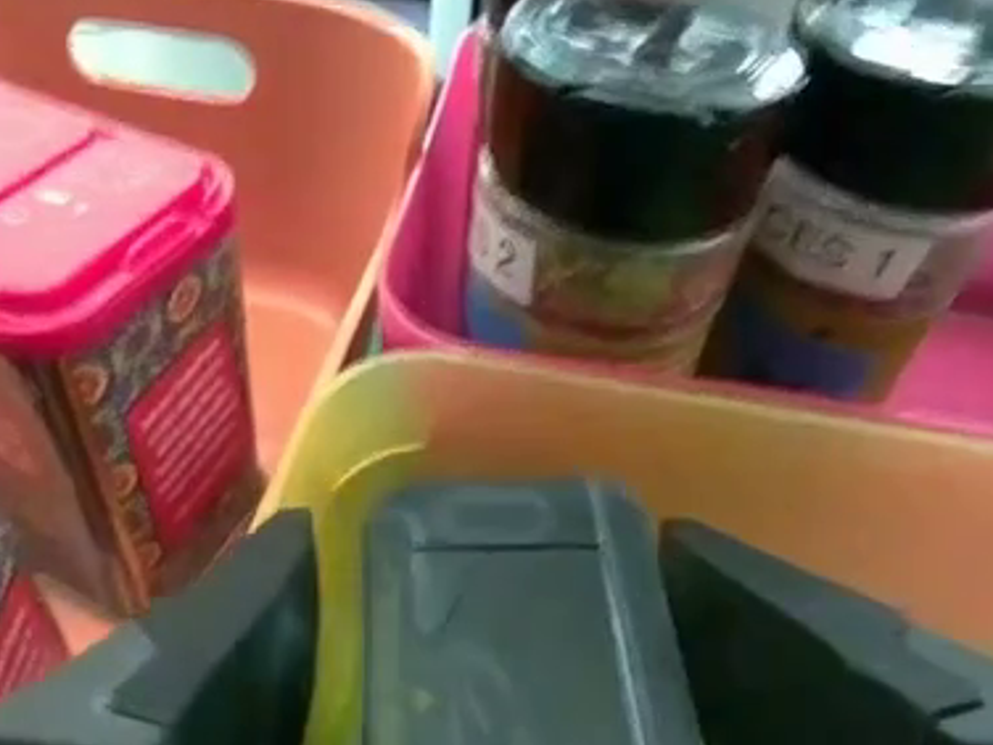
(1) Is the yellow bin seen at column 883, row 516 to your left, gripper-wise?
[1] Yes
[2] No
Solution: [2]
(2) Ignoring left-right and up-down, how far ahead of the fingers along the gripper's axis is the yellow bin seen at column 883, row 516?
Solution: 0.03 m.
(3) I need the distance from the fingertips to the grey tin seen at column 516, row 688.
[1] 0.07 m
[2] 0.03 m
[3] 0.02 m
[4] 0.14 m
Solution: [2]
